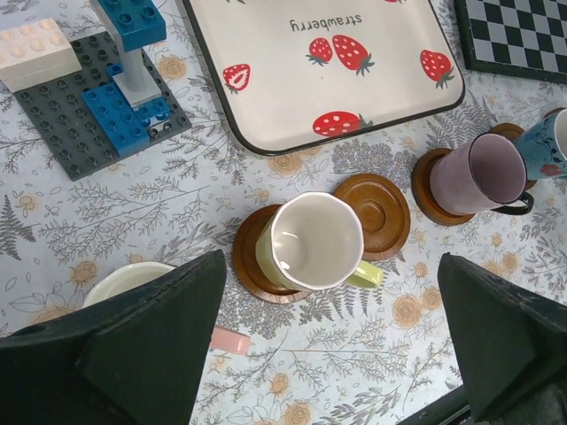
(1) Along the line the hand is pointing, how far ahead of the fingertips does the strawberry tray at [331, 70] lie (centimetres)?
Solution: The strawberry tray at [331, 70]: 38.5 centimetres.
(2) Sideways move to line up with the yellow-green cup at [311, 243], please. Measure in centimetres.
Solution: It comes to 2.6 centimetres to the left.
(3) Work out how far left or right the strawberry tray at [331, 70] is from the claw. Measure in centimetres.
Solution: Estimate: 0.6 centimetres to the left.
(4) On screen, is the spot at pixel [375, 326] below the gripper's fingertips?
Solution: Yes.
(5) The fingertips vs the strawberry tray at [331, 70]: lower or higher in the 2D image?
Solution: In the 2D image, the fingertips appear lower than the strawberry tray at [331, 70].
